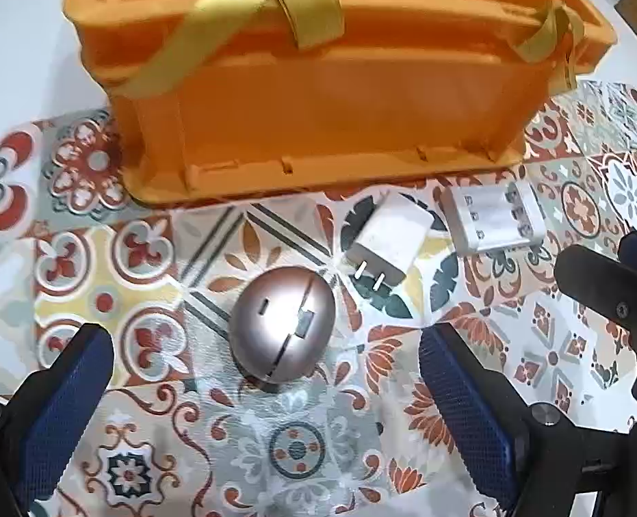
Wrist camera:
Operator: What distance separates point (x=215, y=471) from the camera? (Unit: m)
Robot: 0.199
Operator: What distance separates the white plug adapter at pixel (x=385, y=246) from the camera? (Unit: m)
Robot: 0.238
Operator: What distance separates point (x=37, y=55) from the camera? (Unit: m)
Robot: 0.275
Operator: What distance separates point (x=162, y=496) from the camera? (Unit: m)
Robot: 0.188
